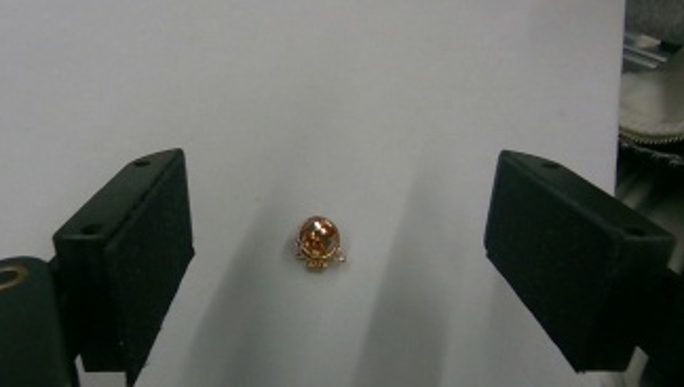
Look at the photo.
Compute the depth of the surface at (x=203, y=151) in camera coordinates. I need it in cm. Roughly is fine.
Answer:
Roughly 14 cm
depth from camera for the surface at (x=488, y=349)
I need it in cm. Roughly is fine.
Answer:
Roughly 12 cm
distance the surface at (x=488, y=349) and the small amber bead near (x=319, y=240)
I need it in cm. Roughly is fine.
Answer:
Roughly 5 cm
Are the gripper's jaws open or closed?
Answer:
Open
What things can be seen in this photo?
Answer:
A small shiny amber-coloured trinket on a white surface, two black gripper jaws, and some fabric with a zipper at the right edge.
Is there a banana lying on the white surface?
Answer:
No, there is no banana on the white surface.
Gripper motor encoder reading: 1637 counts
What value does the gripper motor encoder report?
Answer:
1637 counts
